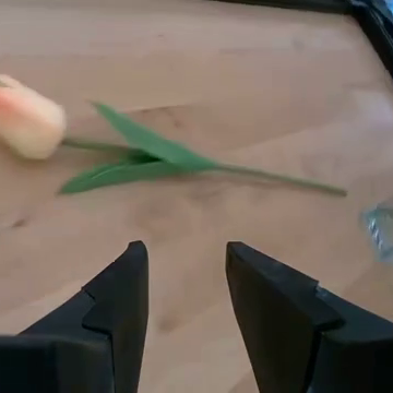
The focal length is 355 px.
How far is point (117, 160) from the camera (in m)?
0.233
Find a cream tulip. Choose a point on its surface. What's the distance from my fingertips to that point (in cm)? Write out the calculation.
Where the fingertips would meet: pixel (185, 262), depth ~ 11.0 cm
Cream tulip: pixel (24, 118), depth ~ 18.8 cm
Forward = object depth - fingertip depth = 18.8 - 11.0 = 7.8 cm
Right of the fingertips ~ -7.8 cm
Down from the fingertips ~ -6.3 cm
Straight-line distance = sqrt(forward**2 + right**2 + down**2) = sqrt(7.8**2 + (-7.8)**2 + (-6.3)**2) = 12.7 cm
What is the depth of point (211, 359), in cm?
21.6
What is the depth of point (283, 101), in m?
0.370
